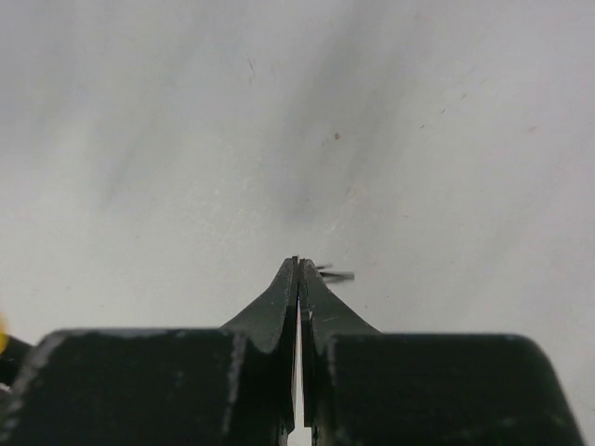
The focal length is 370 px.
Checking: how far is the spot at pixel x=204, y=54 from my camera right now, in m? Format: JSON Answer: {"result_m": 0.217}
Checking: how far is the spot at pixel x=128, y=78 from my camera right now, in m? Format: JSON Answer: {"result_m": 0.218}
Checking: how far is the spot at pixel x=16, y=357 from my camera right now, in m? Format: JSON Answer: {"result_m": 0.266}
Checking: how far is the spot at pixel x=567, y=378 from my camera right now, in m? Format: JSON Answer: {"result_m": 0.292}
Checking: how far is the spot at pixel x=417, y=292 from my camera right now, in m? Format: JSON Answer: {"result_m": 0.266}
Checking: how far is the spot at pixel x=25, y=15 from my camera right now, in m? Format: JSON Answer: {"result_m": 0.208}
